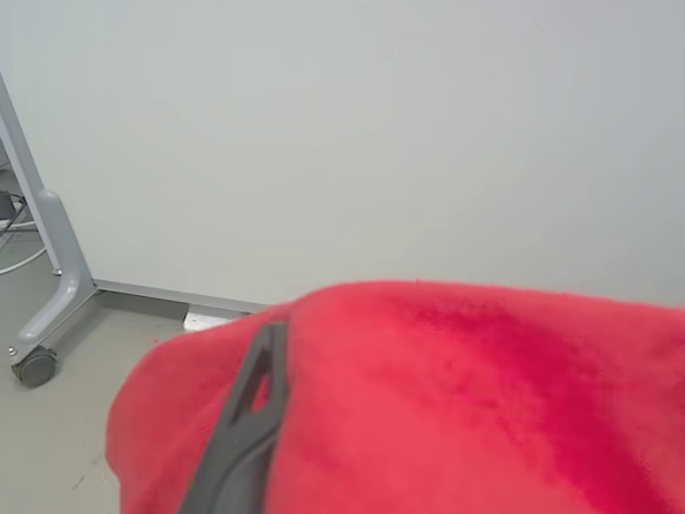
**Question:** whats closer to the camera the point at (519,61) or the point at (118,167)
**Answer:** point at (519,61)

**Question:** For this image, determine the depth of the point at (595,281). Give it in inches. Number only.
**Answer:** 26.1

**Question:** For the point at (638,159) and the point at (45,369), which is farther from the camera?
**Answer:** point at (45,369)

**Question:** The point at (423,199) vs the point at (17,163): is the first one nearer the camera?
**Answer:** Yes.

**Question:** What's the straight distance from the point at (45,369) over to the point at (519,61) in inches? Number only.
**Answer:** 30.2

